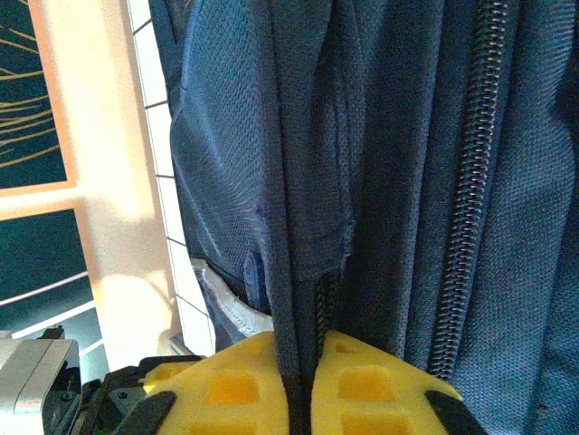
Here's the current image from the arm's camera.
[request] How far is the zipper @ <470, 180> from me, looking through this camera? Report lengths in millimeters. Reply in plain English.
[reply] The zipper @ <470, 180> sits 87 millimeters from the camera.
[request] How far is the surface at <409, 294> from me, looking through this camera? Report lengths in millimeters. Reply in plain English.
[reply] The surface at <409, 294> sits 92 millimeters from the camera.
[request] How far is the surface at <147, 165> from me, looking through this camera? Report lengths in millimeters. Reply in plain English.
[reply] The surface at <147, 165> sits 591 millimeters from the camera.
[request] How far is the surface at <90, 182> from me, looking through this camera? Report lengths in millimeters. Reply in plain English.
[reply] The surface at <90, 182> sits 557 millimeters from the camera.
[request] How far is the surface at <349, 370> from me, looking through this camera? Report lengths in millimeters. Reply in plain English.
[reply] The surface at <349, 370> sits 70 millimeters from the camera.
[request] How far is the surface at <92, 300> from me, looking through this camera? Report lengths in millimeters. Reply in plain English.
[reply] The surface at <92, 300> sits 590 millimeters from the camera.
